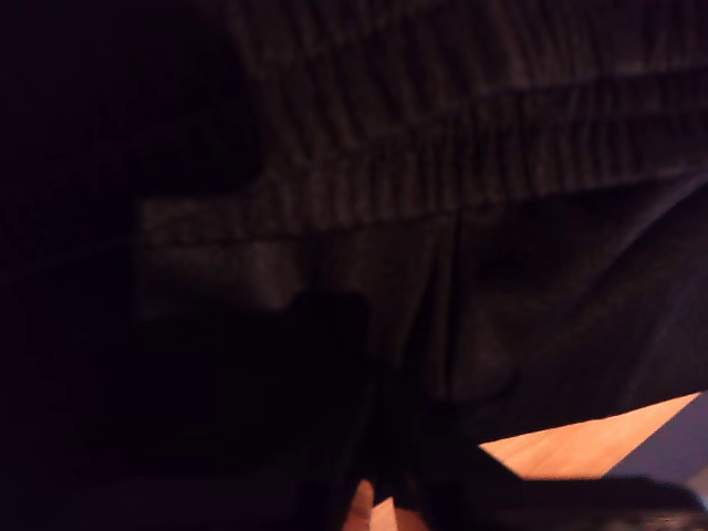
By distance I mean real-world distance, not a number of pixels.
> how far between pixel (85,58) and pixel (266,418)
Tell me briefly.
My estimate is 9.1 centimetres.
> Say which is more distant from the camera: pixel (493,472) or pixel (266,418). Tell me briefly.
My answer is pixel (266,418).
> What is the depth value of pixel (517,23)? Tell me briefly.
It's 11.2 centimetres away.
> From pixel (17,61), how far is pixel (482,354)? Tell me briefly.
I'd say 12.8 centimetres.
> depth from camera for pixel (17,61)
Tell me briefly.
That's 8.8 centimetres.
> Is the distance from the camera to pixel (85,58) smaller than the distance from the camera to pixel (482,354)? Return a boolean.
True
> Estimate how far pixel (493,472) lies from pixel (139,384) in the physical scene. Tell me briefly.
Roughly 8.6 centimetres.
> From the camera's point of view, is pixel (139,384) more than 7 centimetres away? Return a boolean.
True
